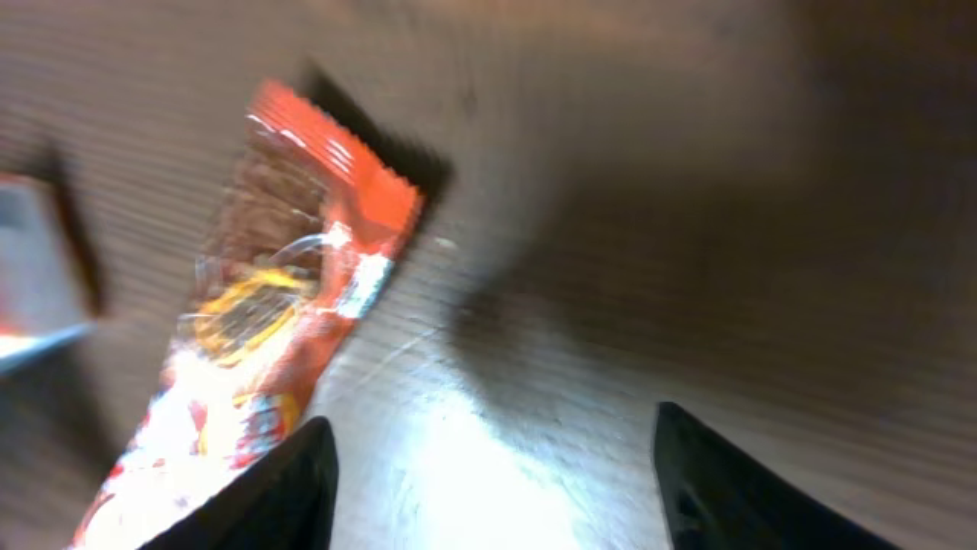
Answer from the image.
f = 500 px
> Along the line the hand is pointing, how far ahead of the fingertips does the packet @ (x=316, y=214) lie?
Around 1.7in forward.
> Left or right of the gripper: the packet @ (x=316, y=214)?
Easy: left.
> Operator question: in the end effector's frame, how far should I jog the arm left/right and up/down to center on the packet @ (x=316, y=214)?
It's 1.6in left and 1.4in up.
